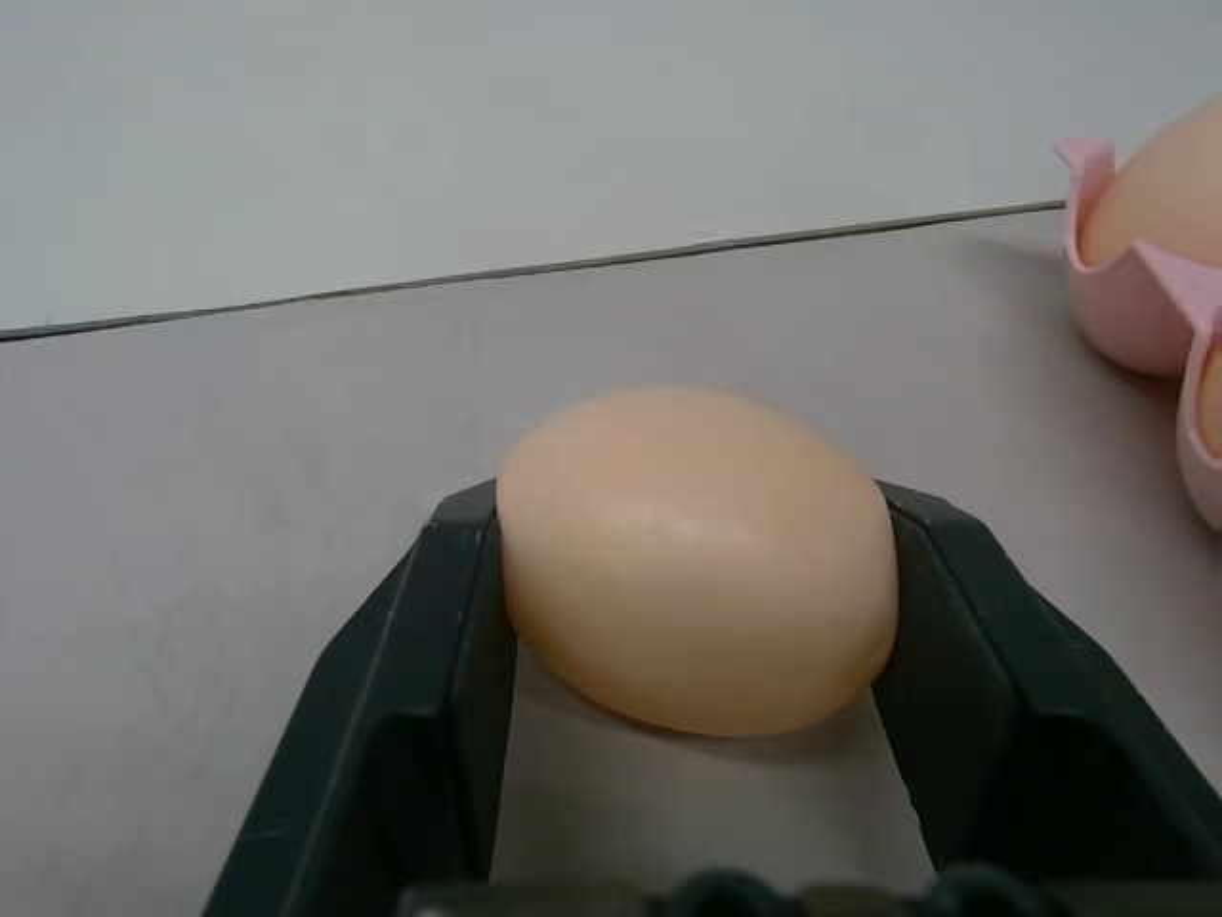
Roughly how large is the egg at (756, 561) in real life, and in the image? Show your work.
Real size ≈ 4.2 cm
Opposite edges: (505, 561), (896, 561)
Size in the image = 896 - 505 = 391 px
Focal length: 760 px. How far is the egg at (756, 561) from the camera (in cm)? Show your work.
Depth = focal length * real size / size in the image = 760 * 4.2 / 391 = 8.2 cm
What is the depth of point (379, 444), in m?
0.115
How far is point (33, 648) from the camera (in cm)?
9.1
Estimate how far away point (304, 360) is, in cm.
12.4
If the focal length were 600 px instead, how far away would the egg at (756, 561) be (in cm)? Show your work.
Depth = focal length * real size / size in the image = 600 * 4.2 / 391 = 6.4 cm
